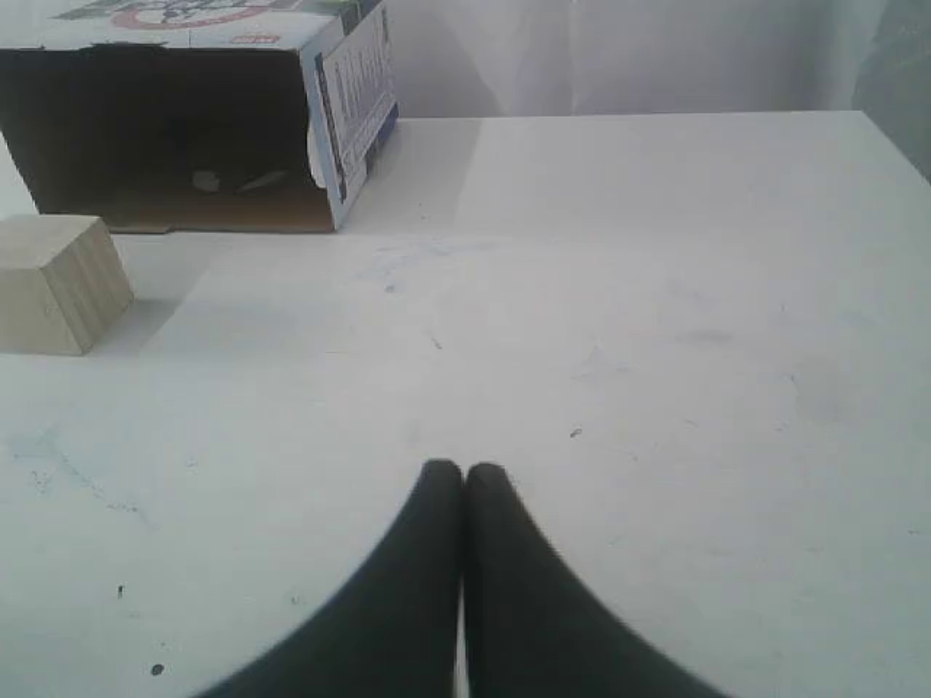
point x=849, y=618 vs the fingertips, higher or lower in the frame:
Lower.
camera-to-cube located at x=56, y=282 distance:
40.2 centimetres.
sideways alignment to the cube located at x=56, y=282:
22.3 centimetres left.
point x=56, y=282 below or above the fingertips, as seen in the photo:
Above.
